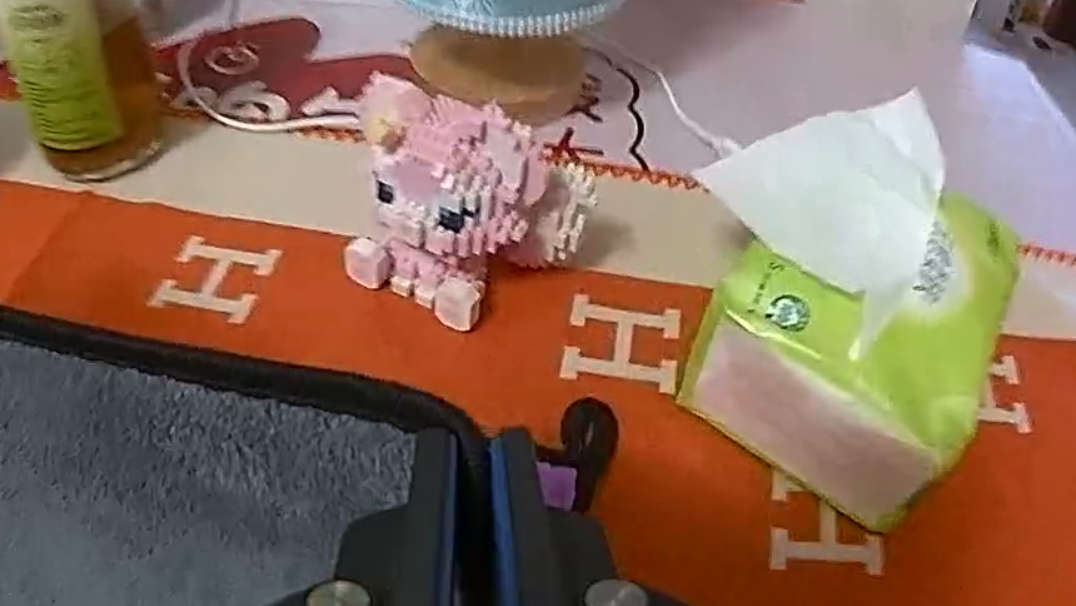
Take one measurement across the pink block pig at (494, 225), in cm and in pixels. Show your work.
Physical size ≈ 8.6 cm
Endpoints: (373, 178), (572, 256)
Size in the image = √((572 − 373)² + (256 − 178)²) = 214 px
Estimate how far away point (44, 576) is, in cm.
20.7
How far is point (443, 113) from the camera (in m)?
0.279
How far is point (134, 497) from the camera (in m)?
0.233
